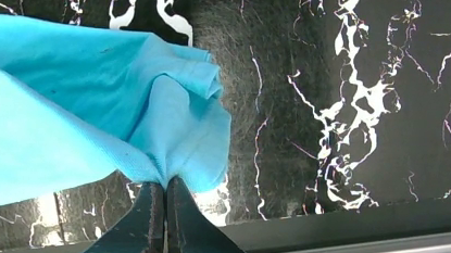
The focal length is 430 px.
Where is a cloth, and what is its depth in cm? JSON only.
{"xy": [27, 109], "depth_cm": 30.9}
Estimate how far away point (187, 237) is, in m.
0.092
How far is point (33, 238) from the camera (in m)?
0.371
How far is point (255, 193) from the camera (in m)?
0.361
